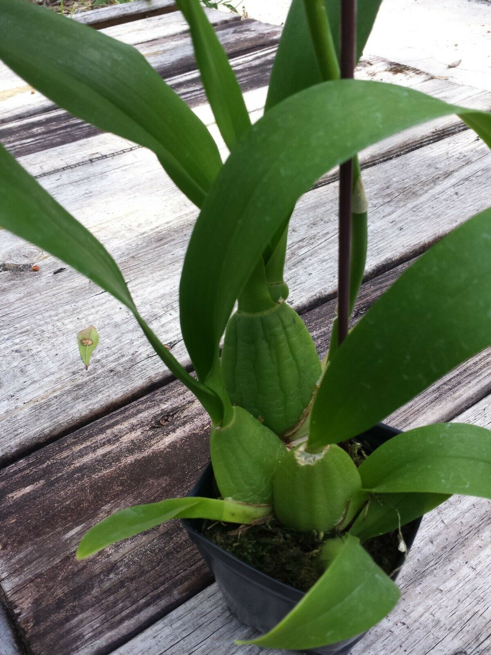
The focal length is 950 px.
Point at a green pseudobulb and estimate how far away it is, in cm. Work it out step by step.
Location: (270, 366)
Edges: (260, 312), (283, 433)
Size in the image = √((283 - 260)² + (433 - 312)²) = 123 px
Physical size ≈ 6.3 cm
Depth = focal length × physical size / size in the image = 950 × 6.3 / 123 = 48.7 cm
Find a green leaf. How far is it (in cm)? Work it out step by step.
Location: (162, 515)
Edges: (84, 534), (269, 507)
Size in the image = √((269 - 84)² + (534 - 507)²) = 187 px
Physical size ≈ 8.3 cm
Depth = focal length × physical size / size in the image = 950 × 8.3 / 187 = 42.2 cm
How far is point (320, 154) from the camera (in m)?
0.331
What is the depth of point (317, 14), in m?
0.377
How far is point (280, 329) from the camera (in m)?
0.480
